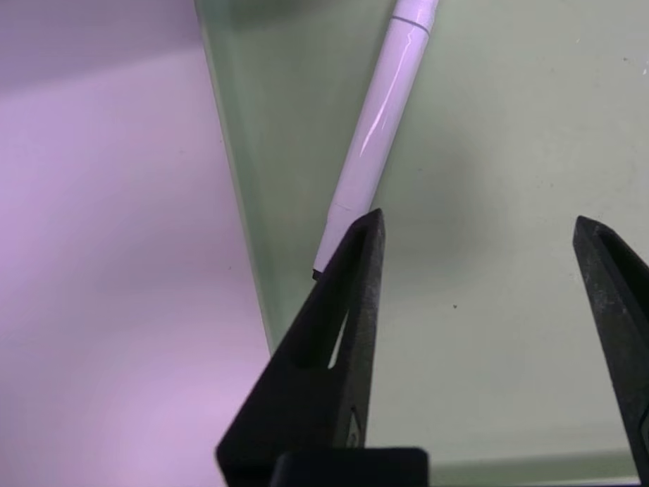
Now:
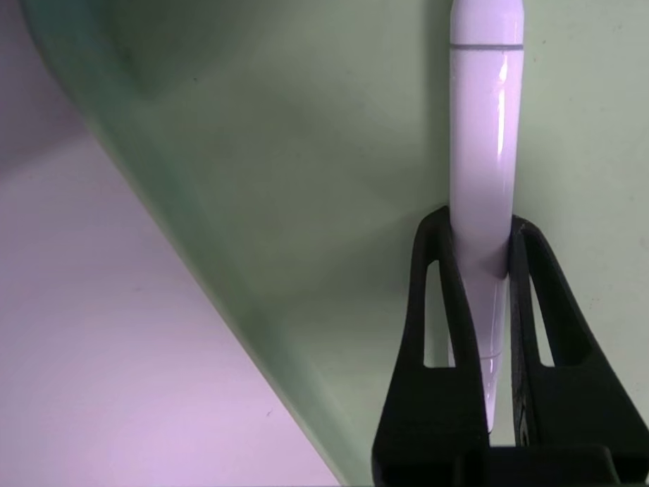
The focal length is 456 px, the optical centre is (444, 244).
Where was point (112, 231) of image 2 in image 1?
[182, 108]
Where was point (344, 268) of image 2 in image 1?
[312, 159]
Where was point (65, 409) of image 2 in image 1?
[94, 233]
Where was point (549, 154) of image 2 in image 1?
[448, 109]
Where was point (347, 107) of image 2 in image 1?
[340, 59]
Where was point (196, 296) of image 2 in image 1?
[215, 162]
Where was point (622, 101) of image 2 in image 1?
[493, 85]
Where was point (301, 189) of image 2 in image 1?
[302, 102]
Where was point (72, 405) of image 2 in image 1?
[100, 230]
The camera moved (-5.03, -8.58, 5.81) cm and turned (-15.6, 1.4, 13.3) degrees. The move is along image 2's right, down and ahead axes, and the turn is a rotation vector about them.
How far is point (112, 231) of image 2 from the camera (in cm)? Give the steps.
Same point in image 1: (182, 108)
Lens distortion: small
Without the rotation = (182, 108) rotated by (15.6, -1.4, -13.3) degrees = (94, 33)
Parallax in y = 33 - 231 = -198 px
Pixels from centre = 33 - 244 = -211 px
Depth = (focal length × move down - pixels from centre × move ahead) / parallax = (456 × (-8.58) - (-211) × 5.81) / (-198) = (-3912.48 - (-1225.91)) / (-198) = -2686.57 / (-198) = 13.6 cm
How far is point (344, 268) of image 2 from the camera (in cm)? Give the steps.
Same point in image 1: (312, 159)
Lens distortion: small
Without the rotation = (312, 159) rotated by (15.6, -1.4, -13.3) degrees = (255, 59)
Parallax in y = 59 - 268 = -209 px
Pixels from centre = 59 - 244 = -185 px
Depth = (focal length × move down - pixels from centre × move ahead) / parallax = (456 × (-8.58) - (-185) × 5.81) / (-209) = (-3912.48 - (-1074.85)) / (-209) = -2837.63 / (-209) = 13.6 cm
